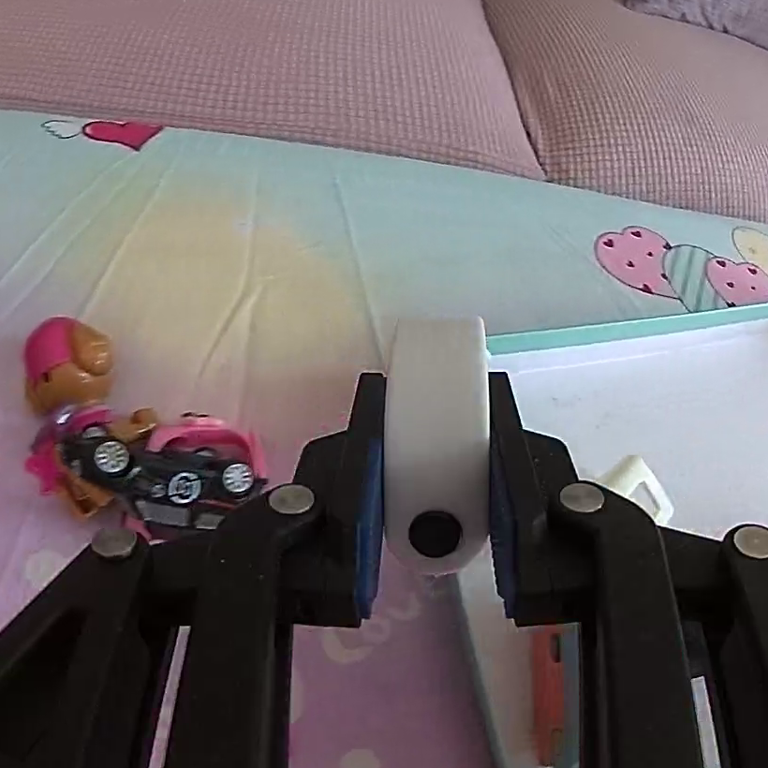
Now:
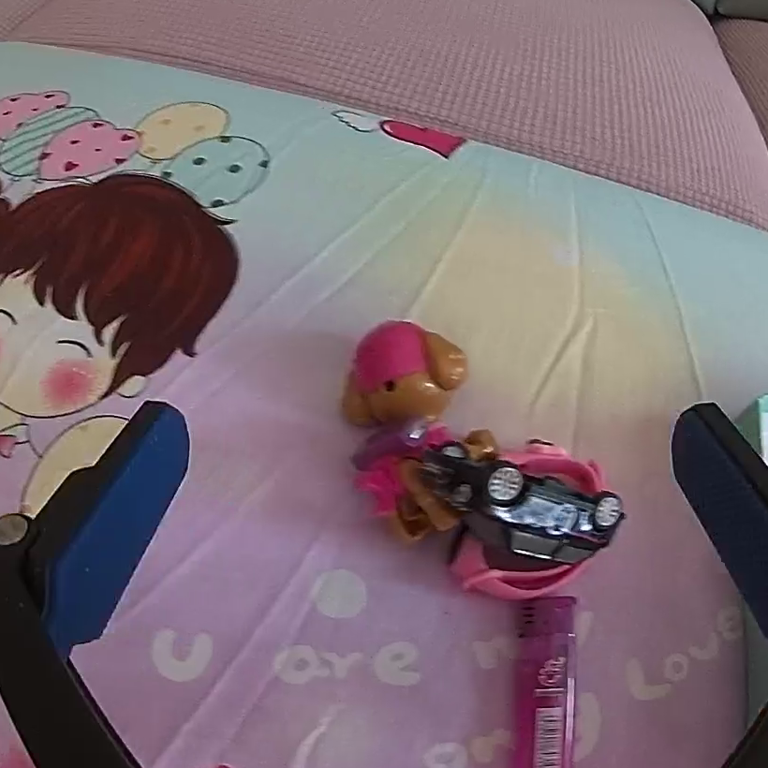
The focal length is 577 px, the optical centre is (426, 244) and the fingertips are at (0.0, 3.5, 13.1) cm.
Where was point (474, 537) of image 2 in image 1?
[126, 510]
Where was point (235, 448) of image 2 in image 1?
out of view
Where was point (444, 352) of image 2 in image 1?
[87, 340]
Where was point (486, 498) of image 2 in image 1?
[98, 472]
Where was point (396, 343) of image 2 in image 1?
[49, 338]
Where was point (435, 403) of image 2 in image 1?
[96, 388]
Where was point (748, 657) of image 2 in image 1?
[457, 613]
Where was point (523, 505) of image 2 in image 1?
[136, 477]
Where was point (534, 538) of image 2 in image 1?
[160, 507]
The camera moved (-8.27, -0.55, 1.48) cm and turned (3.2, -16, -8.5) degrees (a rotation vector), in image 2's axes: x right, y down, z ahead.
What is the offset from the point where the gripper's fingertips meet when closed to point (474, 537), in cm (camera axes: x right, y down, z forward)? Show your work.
In image 1: (126, 510)
Lens distortion: too large to triangulate
Estimated depth: about 16.7 cm
Right of the camera: about 1.5 cm
Down from the camera: about 9.4 cm
From the fingertips = (right, down, depth) - fingertips = (1.5, 9.4, 16.7) - (0.0, 3.5, 13.1) = (1.5, 5.9, 3.6) cm
Between the fingers? no
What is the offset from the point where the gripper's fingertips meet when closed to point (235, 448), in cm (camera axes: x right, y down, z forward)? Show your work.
In image 1: out of view, so can't triangulate
Estimated depth: about 19.8 cm
Right of the camera: about -7.1 cm
Down from the camera: about 7.6 cm
From the fingertips = (right, down, depth) - fingertips = (-7.1, 7.6, 19.8) - (0.0, 3.5, 13.1) = (-7.1, 4.1, 6.7) cm
Between the fingers? no
